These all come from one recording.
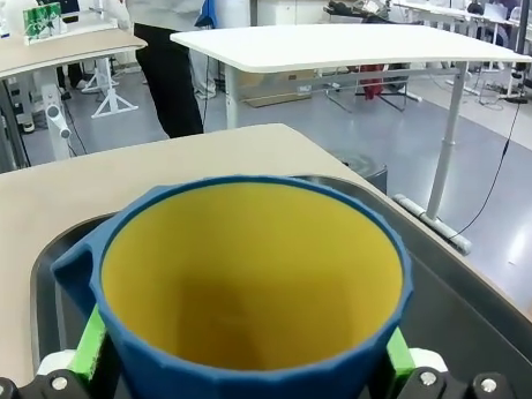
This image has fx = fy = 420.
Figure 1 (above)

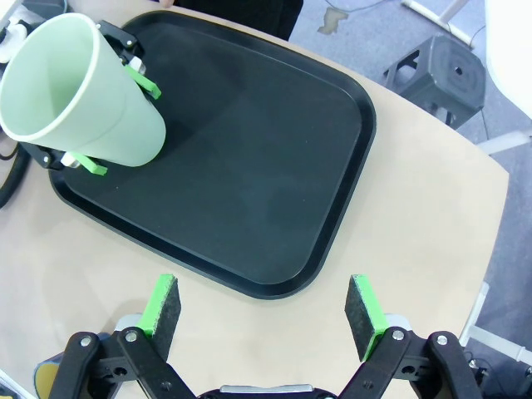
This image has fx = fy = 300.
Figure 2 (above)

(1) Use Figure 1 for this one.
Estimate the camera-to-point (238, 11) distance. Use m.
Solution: approx. 3.1 metres
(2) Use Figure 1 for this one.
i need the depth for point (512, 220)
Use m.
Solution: approx. 1.9 metres
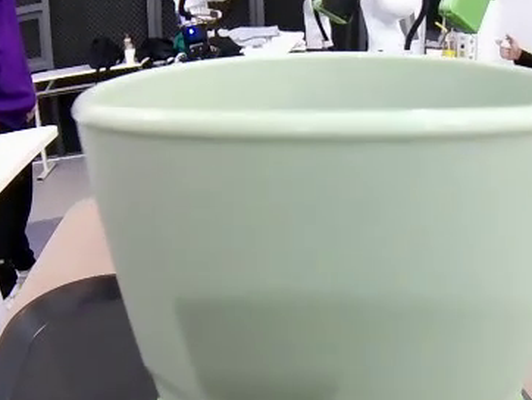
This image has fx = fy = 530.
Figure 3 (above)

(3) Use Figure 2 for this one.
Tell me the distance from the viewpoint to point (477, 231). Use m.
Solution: approx. 0.3 metres
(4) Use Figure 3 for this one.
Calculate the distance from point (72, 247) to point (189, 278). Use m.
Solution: approx. 0.4 metres
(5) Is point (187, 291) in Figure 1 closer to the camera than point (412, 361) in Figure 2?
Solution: no
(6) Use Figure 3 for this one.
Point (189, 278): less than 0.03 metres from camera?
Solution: no
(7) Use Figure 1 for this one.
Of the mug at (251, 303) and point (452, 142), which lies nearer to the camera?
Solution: the mug at (251, 303)
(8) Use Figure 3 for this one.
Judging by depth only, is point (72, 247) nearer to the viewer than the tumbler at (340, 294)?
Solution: no
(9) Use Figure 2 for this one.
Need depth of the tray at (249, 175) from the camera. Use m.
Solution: approx. 0.3 metres
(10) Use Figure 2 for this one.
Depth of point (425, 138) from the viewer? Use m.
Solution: approx. 0.3 metres
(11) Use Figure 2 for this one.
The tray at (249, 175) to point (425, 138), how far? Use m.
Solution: approx. 0.2 metres
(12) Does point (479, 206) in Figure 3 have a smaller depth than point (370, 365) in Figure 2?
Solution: yes
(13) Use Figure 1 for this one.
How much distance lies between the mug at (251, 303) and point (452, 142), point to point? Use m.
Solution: approx. 1.8 metres
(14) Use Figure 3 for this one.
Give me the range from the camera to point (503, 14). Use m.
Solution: approx. 3.9 metres
